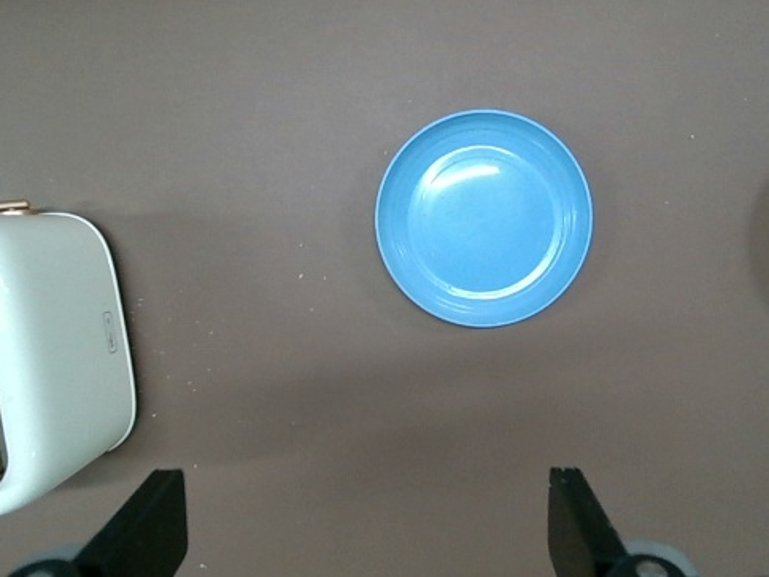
1. Moving sideways, through which edge could the white toaster leave the frame only after the longer trip: left or right?
right
2. Which direction, left or right, do you sweep the white toaster to get it farther from the gripper, as the camera sees it?
left
